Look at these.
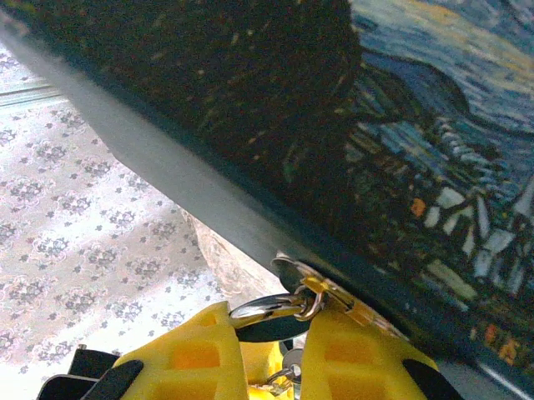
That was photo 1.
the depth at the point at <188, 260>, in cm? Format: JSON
{"value_cm": 70.9}
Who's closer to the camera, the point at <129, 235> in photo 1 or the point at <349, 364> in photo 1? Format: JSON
{"value": "point at <349, 364> in photo 1"}
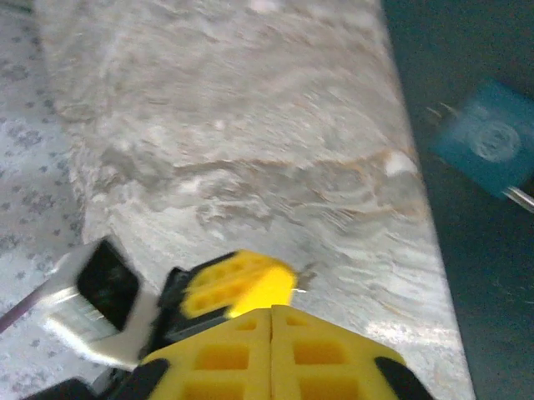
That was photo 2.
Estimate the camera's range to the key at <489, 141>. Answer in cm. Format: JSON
{"value_cm": 8.8}
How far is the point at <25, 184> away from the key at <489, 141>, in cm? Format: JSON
{"value_cm": 66.8}
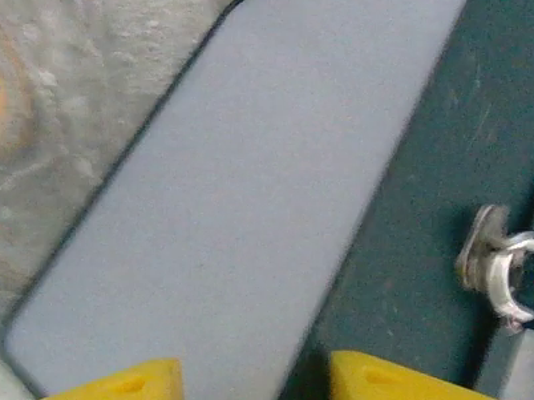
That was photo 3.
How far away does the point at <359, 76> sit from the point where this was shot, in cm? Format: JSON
{"value_cm": 13.3}
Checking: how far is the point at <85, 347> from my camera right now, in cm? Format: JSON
{"value_cm": 14.0}
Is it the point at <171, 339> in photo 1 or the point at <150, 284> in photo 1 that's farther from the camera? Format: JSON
{"value": "point at <150, 284> in photo 1"}
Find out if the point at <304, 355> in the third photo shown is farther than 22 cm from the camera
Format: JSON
{"value": false}
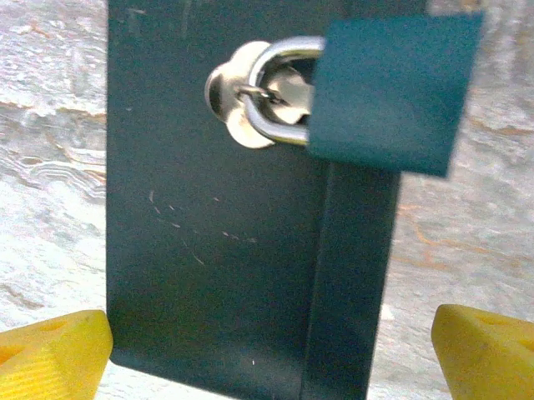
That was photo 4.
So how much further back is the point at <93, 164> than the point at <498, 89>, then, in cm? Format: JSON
{"value_cm": 3.5}
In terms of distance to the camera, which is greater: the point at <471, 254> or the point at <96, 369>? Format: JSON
{"value": "point at <471, 254>"}
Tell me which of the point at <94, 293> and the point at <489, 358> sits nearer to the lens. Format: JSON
{"value": "point at <489, 358>"}
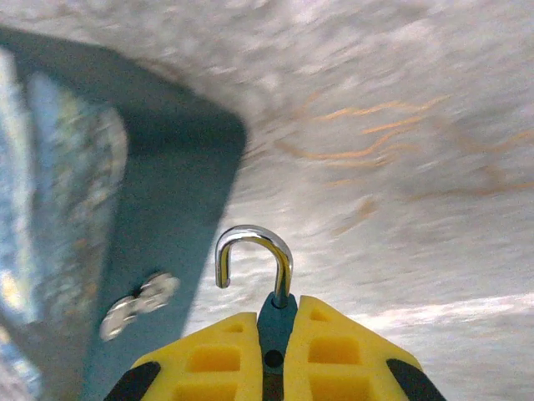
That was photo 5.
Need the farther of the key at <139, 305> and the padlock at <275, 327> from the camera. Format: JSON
{"value": "key"}
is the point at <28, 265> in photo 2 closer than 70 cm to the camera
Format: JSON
{"value": true}
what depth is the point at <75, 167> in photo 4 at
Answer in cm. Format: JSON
{"value_cm": 22.0}
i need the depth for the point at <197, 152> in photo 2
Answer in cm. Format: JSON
{"value_cm": 35.4}
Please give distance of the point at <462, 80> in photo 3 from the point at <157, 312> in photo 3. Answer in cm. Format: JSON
{"value_cm": 9.2}
